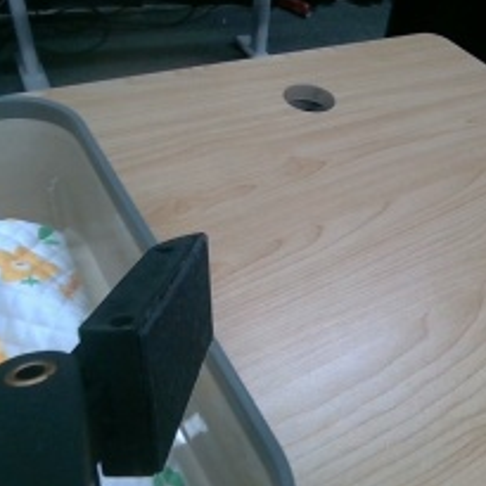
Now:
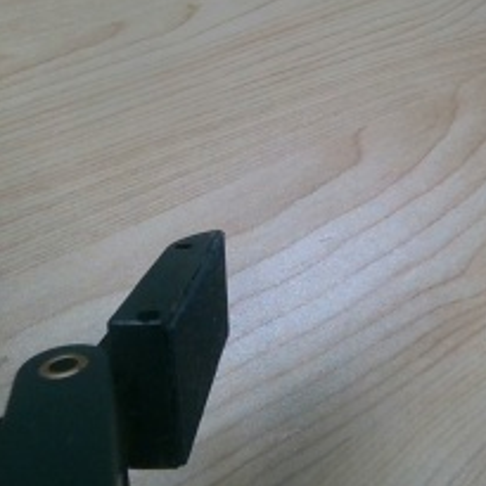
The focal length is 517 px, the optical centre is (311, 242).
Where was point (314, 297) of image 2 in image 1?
[407, 419]
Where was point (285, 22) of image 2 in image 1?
[376, 238]
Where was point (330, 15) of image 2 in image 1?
[402, 232]
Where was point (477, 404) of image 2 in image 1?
out of view
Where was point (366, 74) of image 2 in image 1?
[426, 276]
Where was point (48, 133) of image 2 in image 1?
[254, 314]
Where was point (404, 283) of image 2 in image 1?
[455, 413]
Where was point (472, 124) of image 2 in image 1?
out of view
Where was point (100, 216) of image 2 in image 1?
[290, 367]
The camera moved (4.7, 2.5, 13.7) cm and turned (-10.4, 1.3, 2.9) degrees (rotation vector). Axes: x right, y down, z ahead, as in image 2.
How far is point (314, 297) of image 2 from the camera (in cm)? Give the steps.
Same point in image 1: (407, 419)
Lens distortion: small
With the camera's turn undone = (407, 419) rotated by (10.4, -1.3, -2.9) degrees = (397, 314)
Parallax in x = 397 - 314 = 83 px
Pixels from centre = 397 - 311 = 86 px
Depth = (focal length · move right - pixels from centre · move ahead) / parallax = (517 · 4.7 - 86 · 13.7) / 83 = (2429.9 - 1178.2) / 83 = 1251.7 / 83 = 15.1 cm
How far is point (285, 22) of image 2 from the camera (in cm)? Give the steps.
Same point in image 1: (376, 238)
Lens distortion: small
With the camera's turn undone = (376, 238) rotated by (10.4, -1.3, -2.9) degrees = (362, 140)
Parallax in y = 140 - 22 = 118 px
Pixels from centre = 140 - 242 = -102 px
Depth = (focal length · move down - pixels from centre · move ahead) / parallax = (517 · 2.5 - (-102) · 13.7) / 118 = (1292.5 - (-1397.4)) / 118 = 2689.9 / 118 = 22.8 cm
